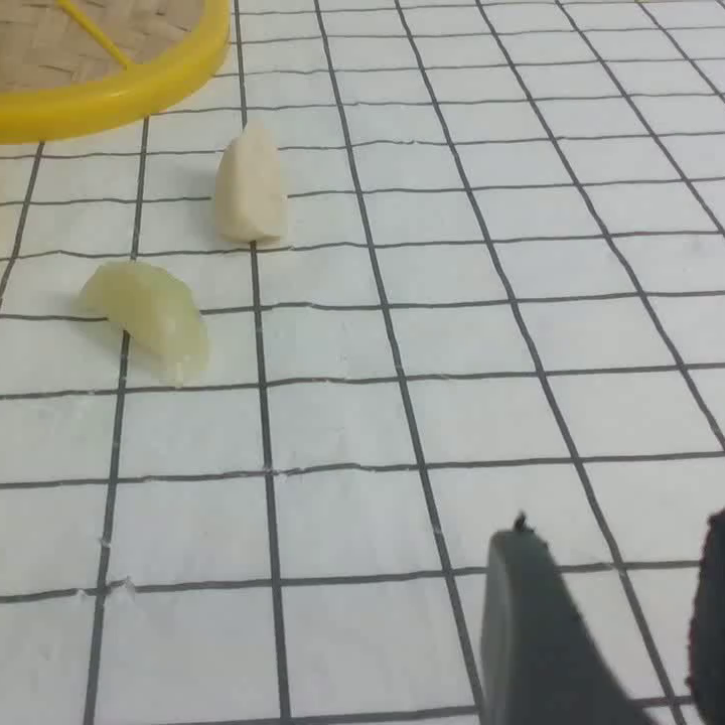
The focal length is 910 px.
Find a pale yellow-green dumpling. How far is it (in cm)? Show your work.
Location: (133, 290)
Edges: (101, 265), (207, 359)
Span in the image = sqrt((207 - 101)^2 + (359 - 265)^2) = 142 px
Physical span ≈ 5.1 cm
Depth = focal length * physical span / span in the image = 910 * 5.1 / 142 = 32.7 cm
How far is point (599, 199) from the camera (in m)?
0.395
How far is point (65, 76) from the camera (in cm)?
44.4
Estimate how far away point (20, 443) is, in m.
0.295
